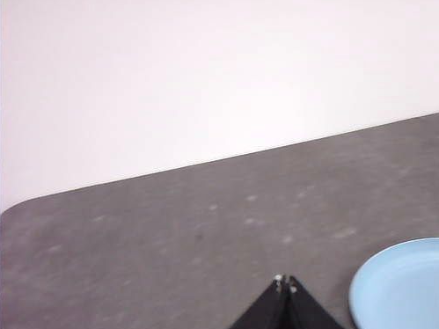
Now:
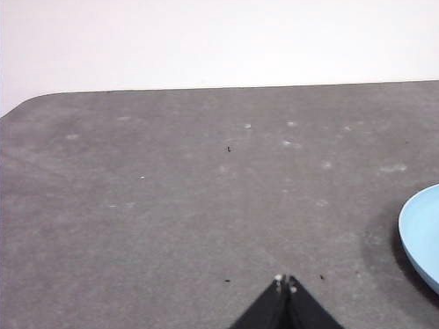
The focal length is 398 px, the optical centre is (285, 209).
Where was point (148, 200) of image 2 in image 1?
[135, 307]
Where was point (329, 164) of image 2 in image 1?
[289, 239]
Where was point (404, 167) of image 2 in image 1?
[353, 230]
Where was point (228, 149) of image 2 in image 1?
[199, 236]
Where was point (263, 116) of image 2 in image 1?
[225, 194]
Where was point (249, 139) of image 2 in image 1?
[216, 222]
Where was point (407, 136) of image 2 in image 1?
[353, 195]
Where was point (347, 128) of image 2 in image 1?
[301, 195]
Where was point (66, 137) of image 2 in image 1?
[49, 250]
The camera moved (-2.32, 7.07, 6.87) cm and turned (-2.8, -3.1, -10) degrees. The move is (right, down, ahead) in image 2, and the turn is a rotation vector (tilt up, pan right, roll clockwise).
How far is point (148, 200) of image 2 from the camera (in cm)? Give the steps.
Same point in image 1: (135, 307)
Lens distortion: small
Corrected for the turn = (135, 307) rotated by (2.8, 3.1, 10) degrees = (148, 260)
Parallax in y = 260 - 200 = 60 px
Pixels from centre = 260 - 209 = 51 px
Depth = (focal length * move down - pixels from centre * move ahead) / parallax = (398 * 7.07 - 51 * 6.87) / 60 = (2813.86 - 350.37) / 60 = 2463.49 / 60 = 41.1 cm
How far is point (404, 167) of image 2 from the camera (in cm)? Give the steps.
Same point in image 1: (353, 230)
Lens distortion: small
Corrected for the turn = (353, 230) rotated by (2.8, 3.1, 10) degrees = (372, 224)
Parallax in y = 224 - 167 = 57 px
Pixels from centre = 224 - 209 = 15 px
Depth = (focal length * move down - pixels from centre * move ahead) / parallax = (398 * 7.07 - 15 * 6.87) / 57 = (2813.86 - 103.05) / 57 = 2710.81 / 57 = 47.6 cm
